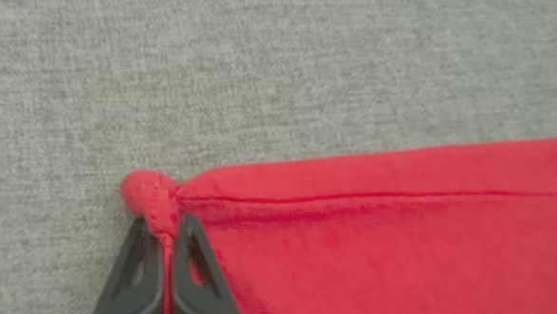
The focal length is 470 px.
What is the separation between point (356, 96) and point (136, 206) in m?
0.063

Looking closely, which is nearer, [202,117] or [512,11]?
[202,117]

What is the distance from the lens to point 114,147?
9.6 cm

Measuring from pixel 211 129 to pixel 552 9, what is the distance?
117mm

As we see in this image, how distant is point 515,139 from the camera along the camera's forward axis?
0.446 feet

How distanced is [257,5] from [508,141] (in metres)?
0.072

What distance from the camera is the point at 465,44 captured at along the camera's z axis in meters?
0.146

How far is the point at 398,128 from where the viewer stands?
0.409 ft

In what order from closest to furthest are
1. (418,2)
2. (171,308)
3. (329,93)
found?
(171,308)
(329,93)
(418,2)

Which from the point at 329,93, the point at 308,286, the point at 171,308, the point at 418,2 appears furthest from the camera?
the point at 418,2

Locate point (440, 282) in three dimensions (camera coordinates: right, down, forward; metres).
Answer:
(0.034, 0.027, 0.110)

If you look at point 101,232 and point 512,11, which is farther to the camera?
point 512,11

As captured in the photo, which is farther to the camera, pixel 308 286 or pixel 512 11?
pixel 512 11

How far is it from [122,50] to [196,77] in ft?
0.061

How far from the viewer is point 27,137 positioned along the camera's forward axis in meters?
0.091

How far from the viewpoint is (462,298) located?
0.361 ft

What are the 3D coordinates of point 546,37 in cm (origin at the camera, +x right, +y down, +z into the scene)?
(7.4, -3.3, 15.8)

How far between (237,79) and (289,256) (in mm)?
44

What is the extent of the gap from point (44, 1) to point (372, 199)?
9.1 cm

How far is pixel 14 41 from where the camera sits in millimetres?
99

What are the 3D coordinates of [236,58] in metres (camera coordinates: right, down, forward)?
(-0.011, -0.024, 0.118)

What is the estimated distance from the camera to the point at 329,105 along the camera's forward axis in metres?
0.121

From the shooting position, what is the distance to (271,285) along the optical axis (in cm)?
9.7
